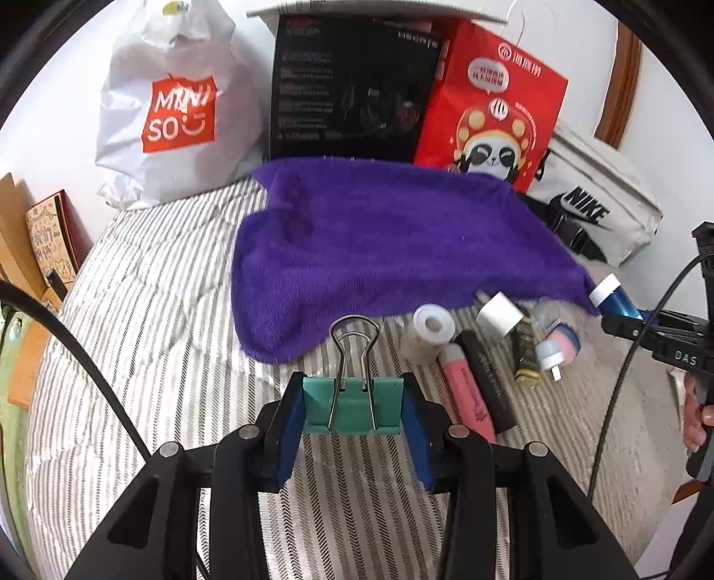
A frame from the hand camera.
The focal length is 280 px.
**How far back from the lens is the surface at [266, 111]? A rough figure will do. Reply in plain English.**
The camera is separated from the surface at [266, 111] by 27 centimeters.

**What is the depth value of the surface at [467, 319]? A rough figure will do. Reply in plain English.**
Looking through the camera, the surface at [467, 319] is about 21 centimeters away.

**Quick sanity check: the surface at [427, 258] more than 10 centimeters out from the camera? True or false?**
true

